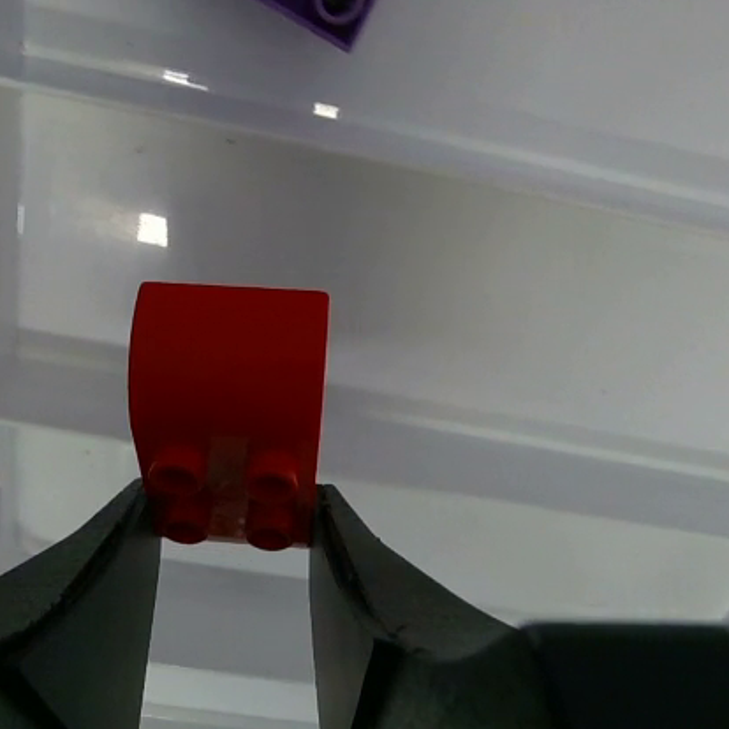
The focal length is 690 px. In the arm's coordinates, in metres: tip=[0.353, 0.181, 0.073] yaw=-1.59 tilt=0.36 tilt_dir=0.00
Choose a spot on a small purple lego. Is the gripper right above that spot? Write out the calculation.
Small purple lego: at (331, 9)
Spot straight below the gripper: (234, 493)
Error right in the picture ≈ 0.018 m
Error up in the picture ≈ 0.091 m
Picture right, in the arm's axes = (cos(yaw), sin(yaw)) = (cos(-1.59), sin(-1.59)) = (-0.019, -1.000)
Picture up, in the arm's axes = (-sin(yaw), cos(yaw)) = (1.000, -0.019)
Move = error right × picture right + error up × picture up = 0.018 × (-0.019, -1.000) + 0.091 × (1.000, -0.019) = (0.091, -0.020) m
New position = tip + move = (0.353, 0.181) + (0.091, -0.020) = (0.444, 0.161) m
Distance to move = √(0.091² + (-0.020)²) = 0.093 m
Lined up (within 0.02 m)? 0.093 ≥ 0.02, so no
